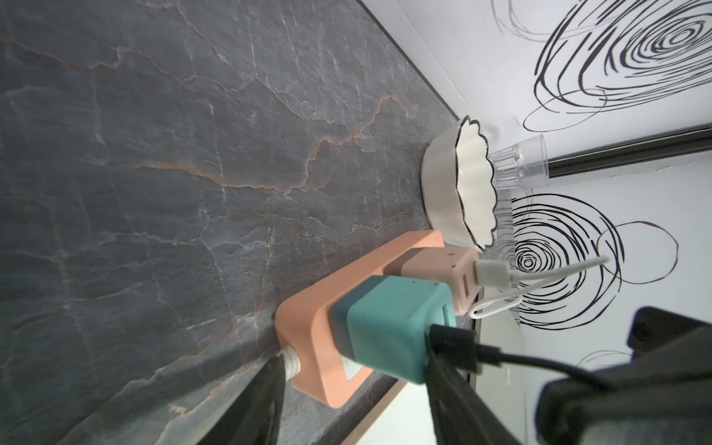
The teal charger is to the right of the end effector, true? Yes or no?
Yes
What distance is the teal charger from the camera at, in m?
That's 0.100 metres.
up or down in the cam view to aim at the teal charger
Up, toward the teal charger.
